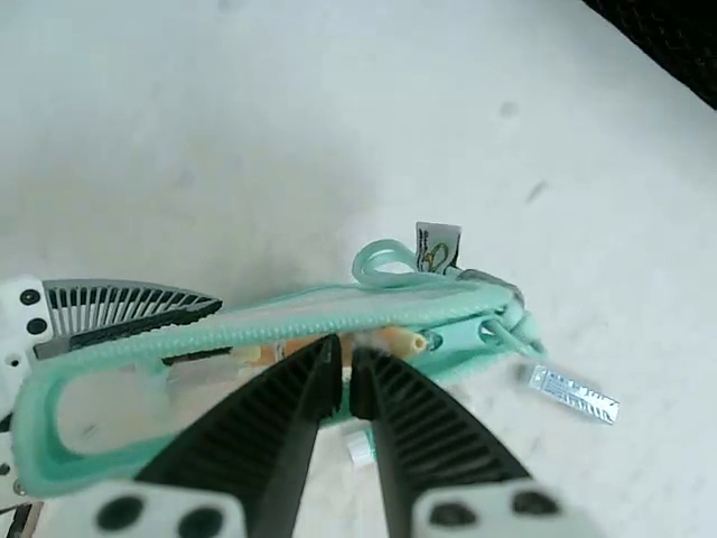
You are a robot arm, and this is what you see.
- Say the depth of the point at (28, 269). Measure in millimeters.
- 309 mm
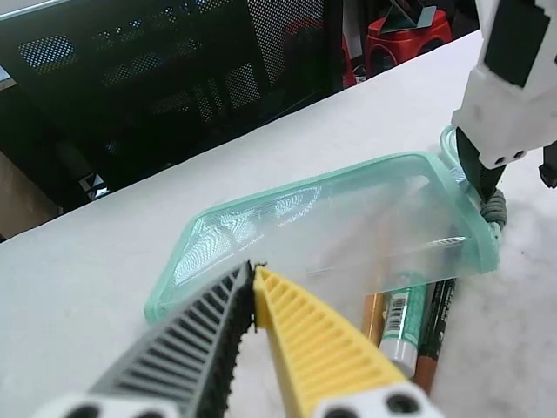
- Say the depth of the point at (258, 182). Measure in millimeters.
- 399 mm
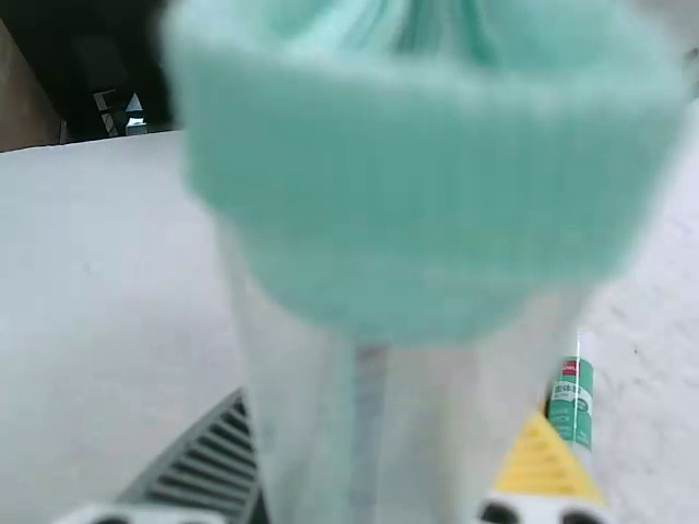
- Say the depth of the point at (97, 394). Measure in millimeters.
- 251 mm
